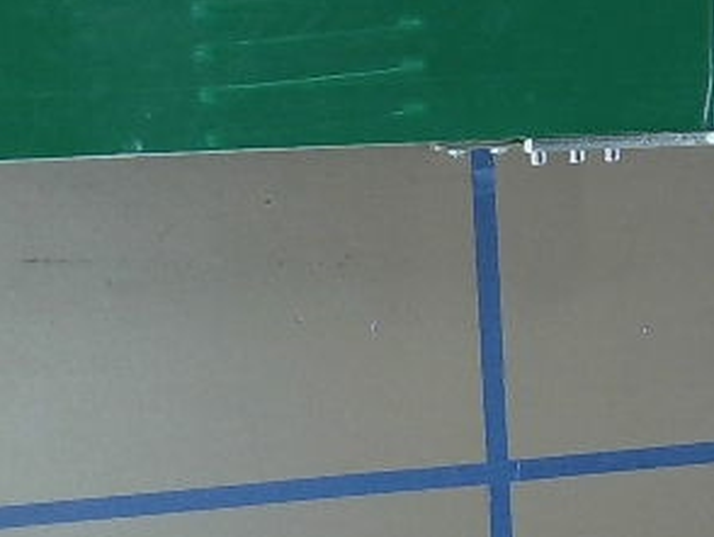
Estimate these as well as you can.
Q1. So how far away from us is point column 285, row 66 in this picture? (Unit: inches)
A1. 16.2

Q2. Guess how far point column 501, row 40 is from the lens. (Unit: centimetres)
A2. 40.8

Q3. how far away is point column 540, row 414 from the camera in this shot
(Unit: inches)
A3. 19.8

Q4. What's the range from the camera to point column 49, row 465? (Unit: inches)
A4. 20.0

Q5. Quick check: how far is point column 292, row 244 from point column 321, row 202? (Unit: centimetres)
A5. 2.2

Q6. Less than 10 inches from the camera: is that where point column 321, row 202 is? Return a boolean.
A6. False

